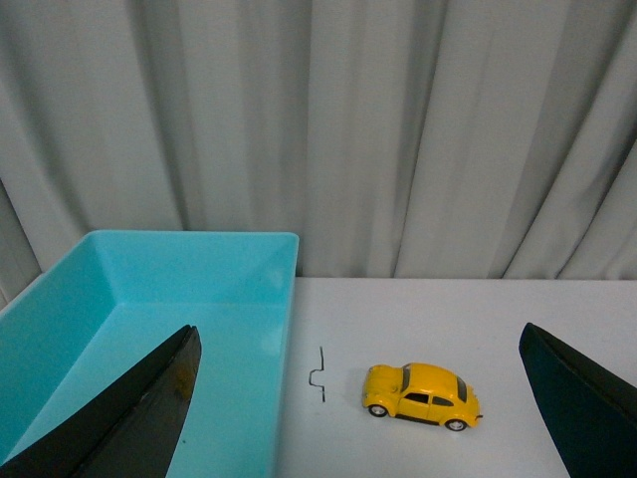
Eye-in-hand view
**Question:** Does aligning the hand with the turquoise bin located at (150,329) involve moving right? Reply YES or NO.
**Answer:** NO.

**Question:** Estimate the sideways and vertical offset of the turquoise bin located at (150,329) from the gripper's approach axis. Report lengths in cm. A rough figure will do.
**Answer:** The gripper should go 20 centimetres to the left and 24 centimetres down.

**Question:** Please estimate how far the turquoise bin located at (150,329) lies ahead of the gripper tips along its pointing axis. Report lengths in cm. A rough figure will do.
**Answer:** Estimated 27 centimetres.

